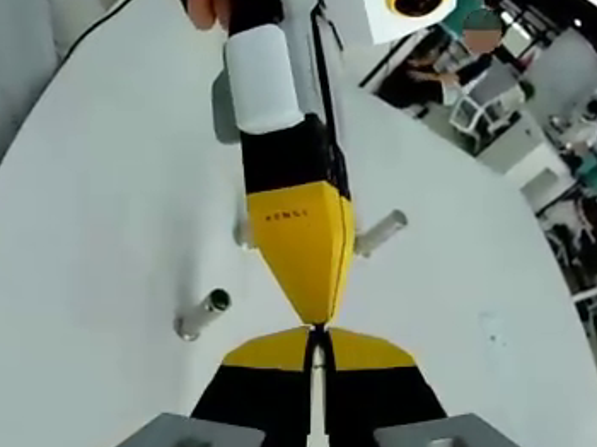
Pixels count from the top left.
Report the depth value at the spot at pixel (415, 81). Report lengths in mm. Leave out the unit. 2132
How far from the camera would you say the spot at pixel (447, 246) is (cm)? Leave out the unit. 50.9
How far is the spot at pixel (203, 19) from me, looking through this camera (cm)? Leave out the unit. 14.9
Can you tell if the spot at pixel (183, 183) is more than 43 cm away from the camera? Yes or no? No
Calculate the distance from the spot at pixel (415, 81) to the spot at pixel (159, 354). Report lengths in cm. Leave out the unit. 232.0
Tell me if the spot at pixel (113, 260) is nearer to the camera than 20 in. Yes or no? Yes
